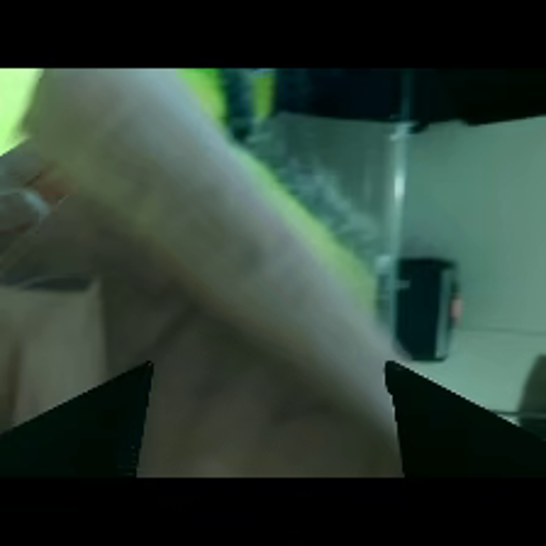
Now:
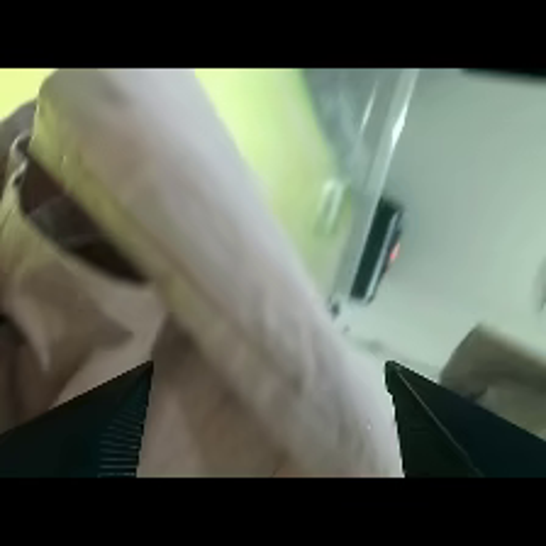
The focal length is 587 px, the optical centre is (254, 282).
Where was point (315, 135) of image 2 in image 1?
[299, 215]
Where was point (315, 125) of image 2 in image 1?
[296, 207]
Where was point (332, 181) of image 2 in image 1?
[333, 252]
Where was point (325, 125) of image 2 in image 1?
[308, 205]
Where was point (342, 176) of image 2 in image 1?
[344, 245]
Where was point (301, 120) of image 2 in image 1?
[278, 206]
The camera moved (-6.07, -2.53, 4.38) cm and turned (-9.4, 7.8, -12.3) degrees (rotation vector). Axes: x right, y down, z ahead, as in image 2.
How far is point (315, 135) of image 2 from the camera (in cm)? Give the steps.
Same point in image 1: (299, 215)
Lens distortion: small
With the camera's turn undone = (299, 215) rotated by (9.4, -7.8, 12.3) degrees = (244, 119)
Shift in x = 244 − 315 = -71 px
Pixels from centre = 244 − 254 = -10 px
Depth = (focal length × move right − pixels from centre × move ahead) / shift = (587 × (-6.07) − (-10) × 4.38) / (-71) = (-3563.09 − (-43.8)) / (-71) = -3519.29 / (-71) = 49.6 cm
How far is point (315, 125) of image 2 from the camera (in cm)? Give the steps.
Same point in image 1: (296, 207)
Lens distortion: small
With the camera's turn undone = (296, 207) rotated by (9.4, -7.8, 12.3) degrees = (243, 110)
Shift in x = 243 − 315 = -72 px
Pixels from centre = 243 − 254 = -11 px
Depth = (focal length × move right − pixels from centre × move ahead) / shift = (587 × (-6.07) − (-11) × 4.38) / (-72) = (-3563.09 − (-48.18)) / (-72) = -3514.91 / (-72) = 48.8 cm
